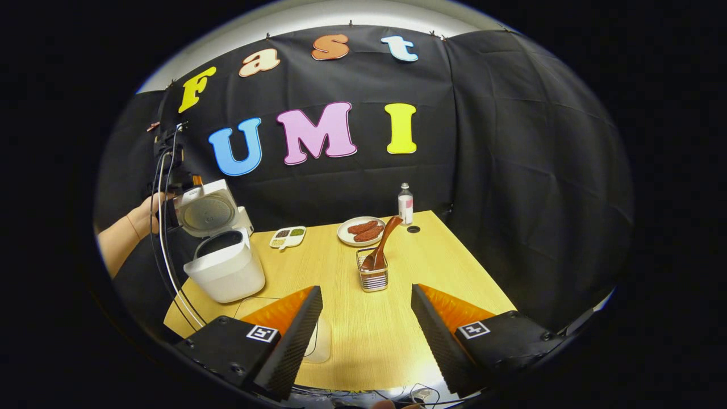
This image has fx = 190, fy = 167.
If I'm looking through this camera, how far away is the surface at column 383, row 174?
approx. 905 millimeters
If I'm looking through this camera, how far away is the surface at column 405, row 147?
approx. 865 millimeters
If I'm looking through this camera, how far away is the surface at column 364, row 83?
approx. 702 millimeters
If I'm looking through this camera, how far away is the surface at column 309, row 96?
approx. 688 millimeters
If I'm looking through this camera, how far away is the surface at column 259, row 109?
approx. 654 millimeters
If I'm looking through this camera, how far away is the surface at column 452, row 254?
approx. 543 millimeters
